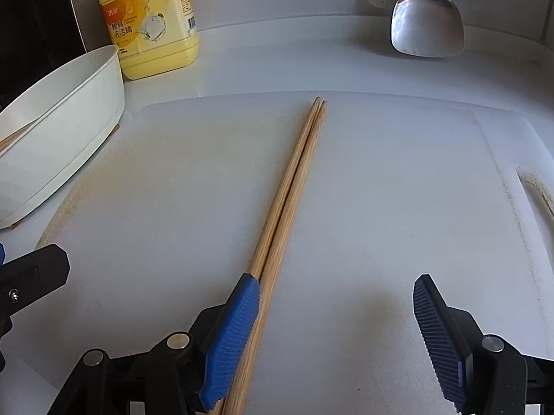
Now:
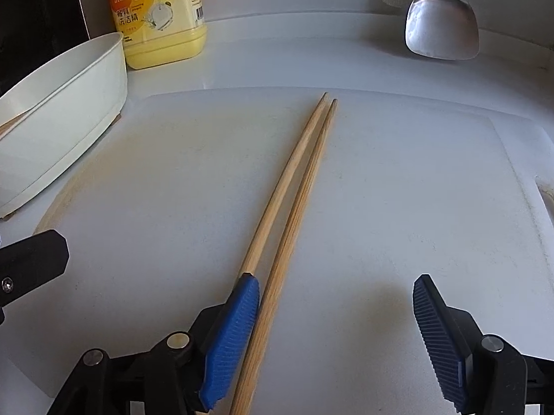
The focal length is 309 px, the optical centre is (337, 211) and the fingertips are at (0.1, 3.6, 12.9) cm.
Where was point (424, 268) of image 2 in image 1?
[413, 265]
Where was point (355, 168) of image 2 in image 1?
[344, 168]
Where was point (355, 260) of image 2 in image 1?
[348, 260]
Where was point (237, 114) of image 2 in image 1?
[232, 121]
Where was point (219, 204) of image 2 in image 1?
[217, 208]
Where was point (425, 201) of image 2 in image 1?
[412, 199]
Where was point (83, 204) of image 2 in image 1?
[86, 212]
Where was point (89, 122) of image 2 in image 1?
[89, 133]
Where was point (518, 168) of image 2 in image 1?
[500, 160]
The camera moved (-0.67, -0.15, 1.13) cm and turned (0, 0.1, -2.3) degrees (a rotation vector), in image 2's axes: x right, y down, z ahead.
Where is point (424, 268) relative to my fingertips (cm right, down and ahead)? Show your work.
In image 1: (413, 265)
Lens distortion: too large to triangulate
Depth by eye ≈ 13.6 cm
Right of the camera ≈ 4.0 cm
Down from the camera ≈ 2.6 cm
Offset = (right, down, depth) − fingertips = (4.0, 2.6, 13.6) − (0.1, 3.6, 12.9) = (3.9, -1.0, 0.7) cm
Would the fingertips close on that exact spot? maybe
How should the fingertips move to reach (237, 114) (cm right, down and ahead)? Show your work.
In image 1: (232, 121)
Lens distortion: small
Without the rotation = (232, 121) rotated by (0, -0.1, 2.3) degrees = (235, 117)
Disparity in y = 117 − 114 = 3 px, too small to triangulate
Depth by eye ≈ 22.4 cm
Right of the camera ≈ -7.8 cm
Down from the camera ≈ -7.6 cm
Offset = (right, down, depth) − fingertips = (-7.8, -7.6, 22.4) − (0.1, 3.6, 12.9) = (-7.9, -11.2, 9.5) cm
Would the fingertips close on that exact spot? no
